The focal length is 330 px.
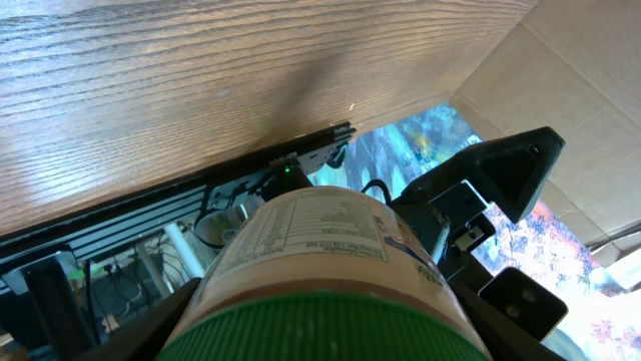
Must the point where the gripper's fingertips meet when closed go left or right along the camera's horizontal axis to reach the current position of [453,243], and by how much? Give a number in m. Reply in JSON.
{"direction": "right", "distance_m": 0.097}

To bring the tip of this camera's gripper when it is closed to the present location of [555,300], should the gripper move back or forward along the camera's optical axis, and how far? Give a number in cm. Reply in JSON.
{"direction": "forward", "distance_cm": 11.3}

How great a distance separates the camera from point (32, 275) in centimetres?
26.4

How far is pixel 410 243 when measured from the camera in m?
0.083

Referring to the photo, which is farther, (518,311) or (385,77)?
(385,77)

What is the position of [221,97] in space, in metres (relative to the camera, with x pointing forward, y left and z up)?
(0.281, 0.086, 0.072)

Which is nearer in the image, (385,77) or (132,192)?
(132,192)

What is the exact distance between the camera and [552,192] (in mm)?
697

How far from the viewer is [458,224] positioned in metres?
0.254

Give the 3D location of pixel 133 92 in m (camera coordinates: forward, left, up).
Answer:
(0.221, 0.128, 0.060)

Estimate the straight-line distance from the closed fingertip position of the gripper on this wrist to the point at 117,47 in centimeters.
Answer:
18.7

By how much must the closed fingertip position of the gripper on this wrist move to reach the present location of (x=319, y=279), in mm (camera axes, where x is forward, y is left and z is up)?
(-34, -1, 15)

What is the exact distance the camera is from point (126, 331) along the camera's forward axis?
0.062 metres

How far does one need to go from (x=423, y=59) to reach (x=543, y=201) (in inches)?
18.31

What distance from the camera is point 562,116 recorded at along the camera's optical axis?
641 millimetres

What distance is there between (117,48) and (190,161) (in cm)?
15.2

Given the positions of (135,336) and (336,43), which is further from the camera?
(336,43)

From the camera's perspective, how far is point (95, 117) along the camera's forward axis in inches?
8.54

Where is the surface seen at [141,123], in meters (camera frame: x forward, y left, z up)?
(0.247, 0.137, 0.044)

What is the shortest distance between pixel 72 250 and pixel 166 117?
14.9 cm

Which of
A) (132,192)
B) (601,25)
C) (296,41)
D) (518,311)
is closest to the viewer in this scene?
(518,311)

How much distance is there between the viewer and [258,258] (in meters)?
0.071

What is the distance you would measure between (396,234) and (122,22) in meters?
0.191

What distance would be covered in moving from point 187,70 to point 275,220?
7.53 inches

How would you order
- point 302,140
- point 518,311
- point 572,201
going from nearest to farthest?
point 518,311
point 302,140
point 572,201

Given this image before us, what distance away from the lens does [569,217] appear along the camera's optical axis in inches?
27.11

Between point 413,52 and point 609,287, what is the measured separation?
67.2 cm
